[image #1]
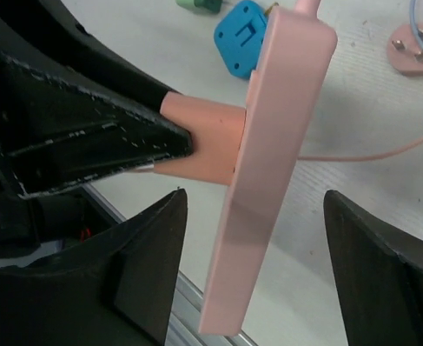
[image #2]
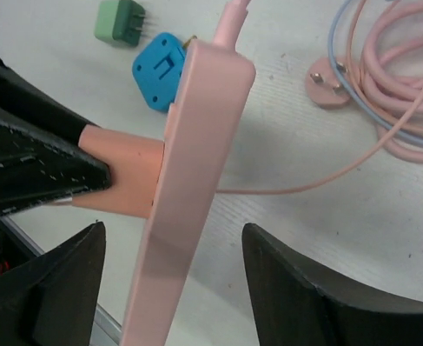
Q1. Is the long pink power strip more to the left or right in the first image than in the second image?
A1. right

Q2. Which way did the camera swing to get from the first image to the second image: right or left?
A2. right

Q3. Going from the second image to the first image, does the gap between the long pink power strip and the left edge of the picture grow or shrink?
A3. grow

